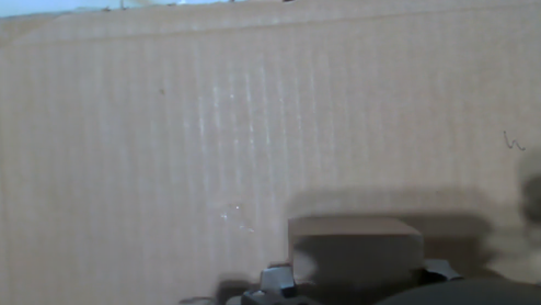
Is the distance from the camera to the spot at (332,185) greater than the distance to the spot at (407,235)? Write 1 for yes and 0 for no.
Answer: 1
